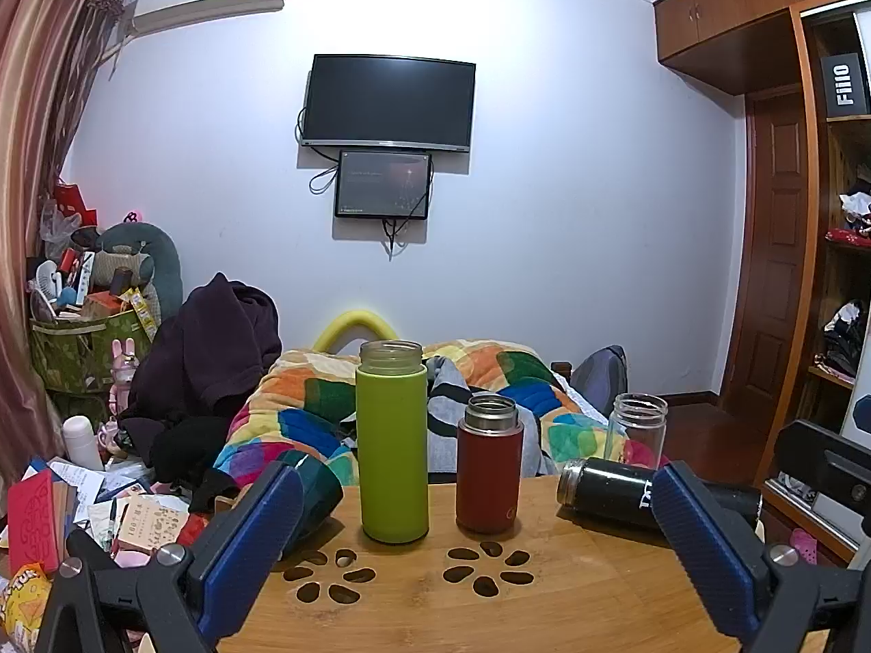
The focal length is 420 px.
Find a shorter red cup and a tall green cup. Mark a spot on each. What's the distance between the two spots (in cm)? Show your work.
Shorter red cup: at (489, 466), depth ≈ 36.4 cm
Tall green cup: at (393, 444), depth ≈ 33.9 cm
Offset in the image plane ≈ 8.4 cm
Depth offset = 36.4 - 33.9 = 2.5 cm
Total distance = sqrt(offset in the image plane^2 + depth offset^2) = sqrt(8.4^2 + 2.5^2) = 8.8 cm
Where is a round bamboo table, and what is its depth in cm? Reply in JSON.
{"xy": [478, 643], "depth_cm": 24.0}
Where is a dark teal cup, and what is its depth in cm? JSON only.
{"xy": [314, 499], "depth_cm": 32.8}
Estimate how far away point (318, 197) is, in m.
1.670
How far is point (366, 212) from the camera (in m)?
1.679
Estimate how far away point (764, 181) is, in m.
1.967
